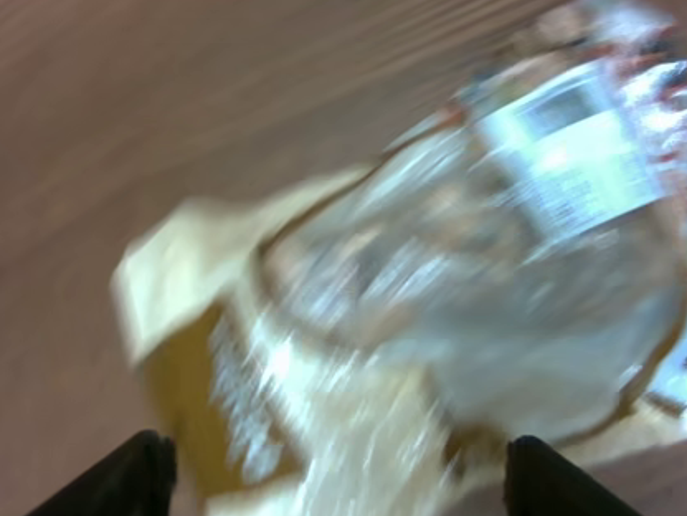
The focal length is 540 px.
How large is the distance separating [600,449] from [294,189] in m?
0.148

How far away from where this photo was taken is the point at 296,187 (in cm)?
22.1

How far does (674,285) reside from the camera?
0.173 meters

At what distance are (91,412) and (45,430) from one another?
2.4 cm

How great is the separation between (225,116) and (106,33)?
0.256 ft

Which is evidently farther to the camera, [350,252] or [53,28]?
[53,28]

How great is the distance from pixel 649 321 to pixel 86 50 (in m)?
0.265

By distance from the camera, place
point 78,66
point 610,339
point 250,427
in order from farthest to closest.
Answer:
1. point 78,66
2. point 250,427
3. point 610,339

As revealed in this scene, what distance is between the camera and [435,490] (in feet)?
0.597

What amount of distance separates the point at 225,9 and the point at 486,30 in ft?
0.378

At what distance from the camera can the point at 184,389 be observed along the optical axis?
0.217m

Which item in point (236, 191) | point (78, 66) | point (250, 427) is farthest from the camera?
point (78, 66)

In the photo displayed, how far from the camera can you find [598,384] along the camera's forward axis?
0.179 metres

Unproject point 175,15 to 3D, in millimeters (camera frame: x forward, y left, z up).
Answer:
(246, 77, 111)

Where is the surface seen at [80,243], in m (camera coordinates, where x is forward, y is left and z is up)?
(0.240, 0.118, 0.006)

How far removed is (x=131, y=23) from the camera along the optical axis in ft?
0.823

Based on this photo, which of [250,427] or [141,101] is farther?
[141,101]

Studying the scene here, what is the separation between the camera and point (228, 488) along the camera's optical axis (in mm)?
207

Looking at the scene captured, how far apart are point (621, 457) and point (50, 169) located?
26.5cm

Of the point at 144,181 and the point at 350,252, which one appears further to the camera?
the point at 144,181

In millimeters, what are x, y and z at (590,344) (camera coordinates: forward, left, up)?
(176, -82, -29)

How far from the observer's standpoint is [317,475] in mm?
194

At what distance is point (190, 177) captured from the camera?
0.232 meters
